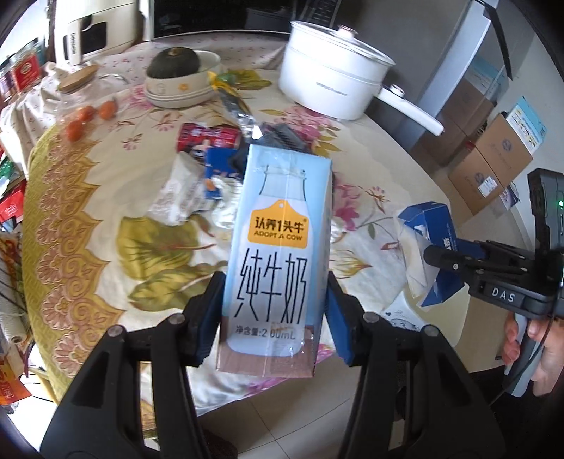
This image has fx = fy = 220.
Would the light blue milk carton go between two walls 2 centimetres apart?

no

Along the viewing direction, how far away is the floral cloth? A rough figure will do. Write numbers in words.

twenty-two centimetres

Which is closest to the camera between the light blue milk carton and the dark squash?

the light blue milk carton

